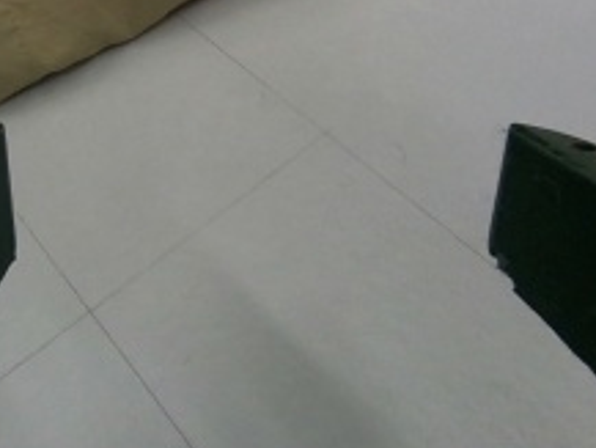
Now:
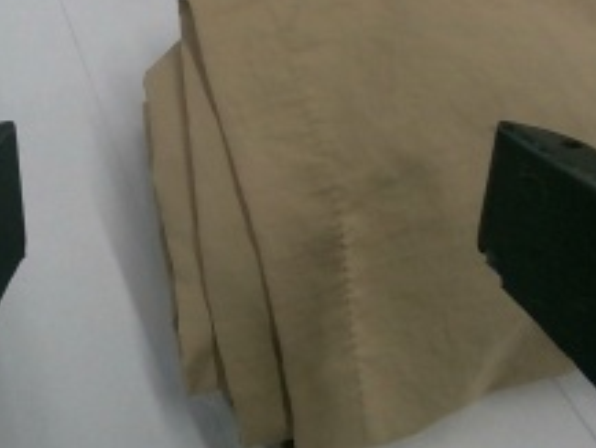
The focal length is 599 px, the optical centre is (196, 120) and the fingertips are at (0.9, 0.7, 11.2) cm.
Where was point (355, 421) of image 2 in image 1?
[19, 49]
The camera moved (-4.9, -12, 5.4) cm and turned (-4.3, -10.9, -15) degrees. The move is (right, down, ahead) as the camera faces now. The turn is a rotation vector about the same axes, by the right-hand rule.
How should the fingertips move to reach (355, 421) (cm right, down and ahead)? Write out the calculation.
Match in image 1: (19, 49)
Lens distortion: small
Without the rotation = (19, 49) rotated by (4.3, 10.9, 15) degrees = (164, -22)
Disparity in y = -22 - 421 = -443 px
Pixels from centre = -22 - 120 = -142 px
Depth = (focal length · move down - pixels from centre · move ahead) / disparity = (599 · (-12) - (-142) · 5.4) / (-443) = (-7188 - (-766.8)) / (-443) = -6421.2 / (-443) = 14.5 cm
Right of the camera = (x - centre x) · depth / focal length = (355 - 196) · 14.5 / 599 = 3.8 cm
Down from the camera = (y - centre y) · depth / focal length = (421 - 120) · 14.5 / 599 = 7.3 cm
Offset = (right, down, depth) - fingertips = (3.8, 7.3, 14.5) - (0.9, 0.7, 11.2) = (2.9, 6.6, 3.3) cm
If I closed now, would that point be between the fingertips? no
